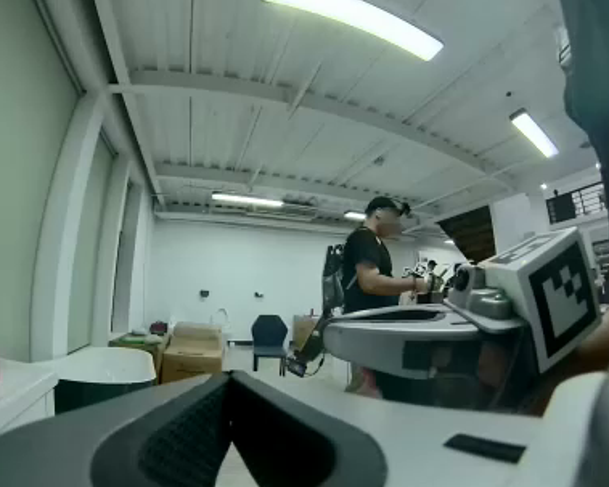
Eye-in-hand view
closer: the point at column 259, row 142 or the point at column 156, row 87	point at column 156, row 87
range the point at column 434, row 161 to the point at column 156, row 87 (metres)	3.47
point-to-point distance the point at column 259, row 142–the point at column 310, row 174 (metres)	1.10
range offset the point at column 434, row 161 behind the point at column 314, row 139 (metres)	0.51
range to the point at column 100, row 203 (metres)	1.80
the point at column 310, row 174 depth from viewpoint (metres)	3.69
